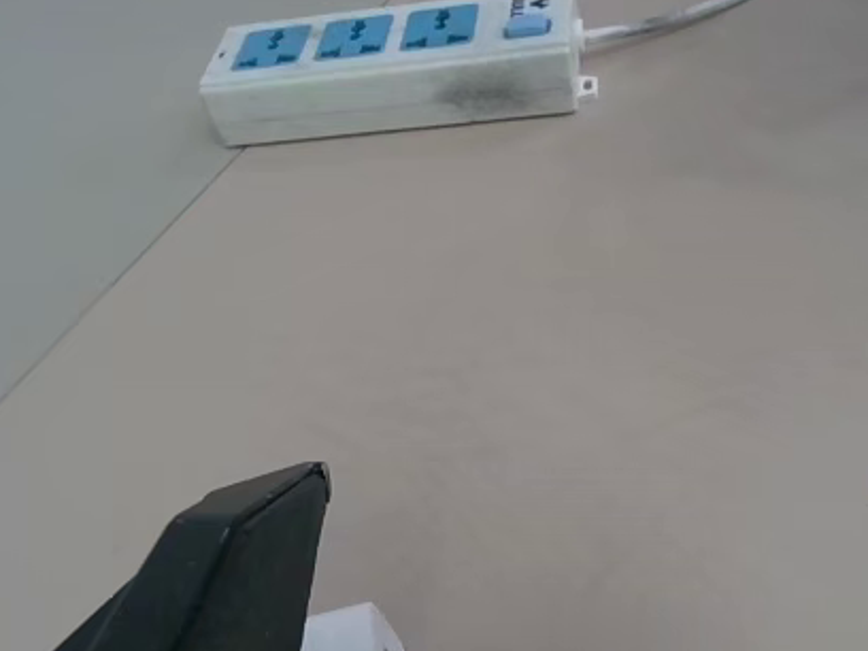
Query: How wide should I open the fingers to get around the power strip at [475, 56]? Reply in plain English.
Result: Roughly 2 inches.
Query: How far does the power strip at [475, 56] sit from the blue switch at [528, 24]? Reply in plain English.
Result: Straight line: 1 inch.
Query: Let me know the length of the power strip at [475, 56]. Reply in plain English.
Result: Looks like 7 inches.
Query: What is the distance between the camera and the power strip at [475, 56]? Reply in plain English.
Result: Estimated at 14 inches.
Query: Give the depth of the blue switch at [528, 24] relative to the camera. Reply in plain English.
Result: Around 14 inches.
